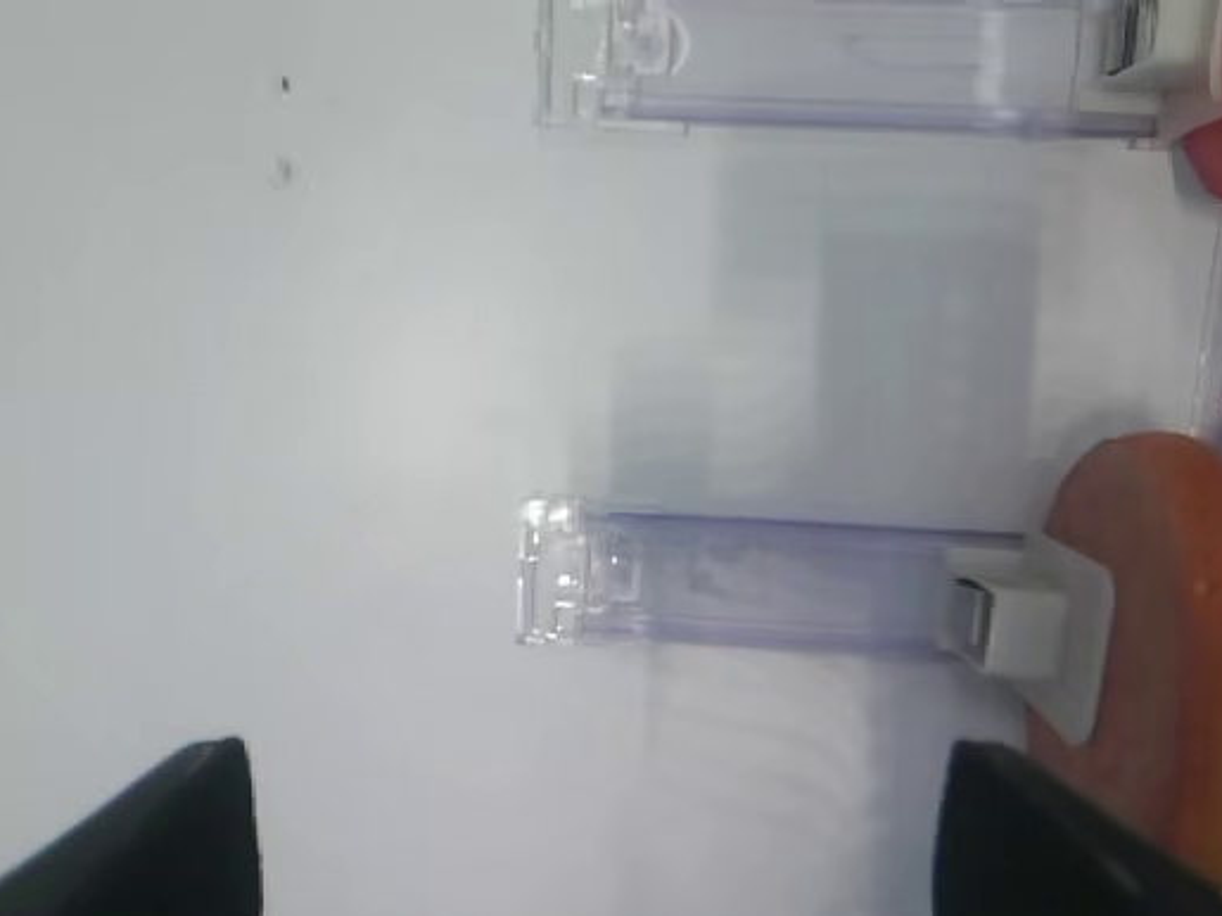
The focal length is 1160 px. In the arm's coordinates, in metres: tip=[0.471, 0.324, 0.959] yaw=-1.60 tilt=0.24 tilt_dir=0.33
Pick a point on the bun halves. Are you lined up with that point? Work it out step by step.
Bun halves: pixel (1168, 653)
Where the gripper would land: (645, 518)
Error right in the image ≈ 0.096 m
Error up in the image ≈ -0.010 m
Image right, in the arm's axes = (cos(yaw), sin(yaw)) = (cos(-1.60), sin(-1.60)) = (-0.029, -1.000)
Image up, in the arm's axes = (-sin(yaw), cos(yaw)) = (1.000, -0.029)
Move = error right · image right + error up · image up = 0.096 · (-0.029, -1.000) + (-0.010) · (1.000, -0.029) = (-0.013, -0.096) m
New position = tip + move = (0.471, 0.324) + (-0.013, -0.096) = (0.458, 0.228) m
Distance to move = √((-0.013)² + (-0.096)²) = 0.097 m
Lined up (within 0.02 m)? 0.097 ≥ 0.02, so no
